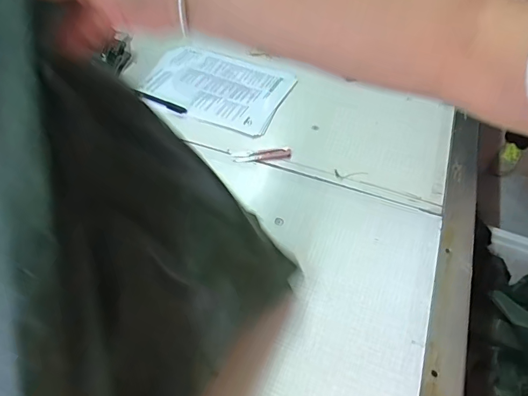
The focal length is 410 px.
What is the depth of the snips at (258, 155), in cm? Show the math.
Opposite edges: (232, 158), (291, 152)
Actual size ≈ 10.5 cm
Apparent size = √((291 - 232)² + (158 - 152)²) = 59 px
Depth = focal length × actual size / apparent size = 410 × 10.5 / 59 = 73.0 cm
